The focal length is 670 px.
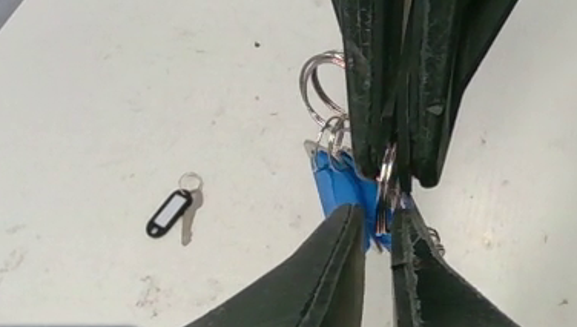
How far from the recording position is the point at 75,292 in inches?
22.61

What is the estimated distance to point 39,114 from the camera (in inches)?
28.30

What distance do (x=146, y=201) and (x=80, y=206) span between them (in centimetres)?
6.4

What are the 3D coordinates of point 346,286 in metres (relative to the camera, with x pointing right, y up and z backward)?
(0.009, -0.020, -0.107)

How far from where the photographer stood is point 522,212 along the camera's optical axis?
484 millimetres

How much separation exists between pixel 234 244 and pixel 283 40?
0.747 feet

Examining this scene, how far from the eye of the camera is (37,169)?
2.203ft

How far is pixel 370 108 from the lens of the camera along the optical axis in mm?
141

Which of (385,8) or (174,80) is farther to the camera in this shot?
(174,80)

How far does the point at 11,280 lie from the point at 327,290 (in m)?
0.565

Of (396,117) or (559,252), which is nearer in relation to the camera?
(396,117)

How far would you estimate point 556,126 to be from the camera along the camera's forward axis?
517mm

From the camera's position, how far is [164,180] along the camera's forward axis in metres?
0.615

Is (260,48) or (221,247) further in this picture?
(260,48)

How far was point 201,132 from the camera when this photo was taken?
0.634m

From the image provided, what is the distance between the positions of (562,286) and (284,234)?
218 mm

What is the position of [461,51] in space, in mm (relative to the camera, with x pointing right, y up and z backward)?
(38, 24, -140)

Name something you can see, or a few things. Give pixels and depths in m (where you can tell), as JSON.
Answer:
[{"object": "black-tagged key", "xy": [171, 214], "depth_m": 0.588}, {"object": "bench", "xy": [137, 42], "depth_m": 0.740}, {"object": "blue-tagged keys", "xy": [341, 184]}]
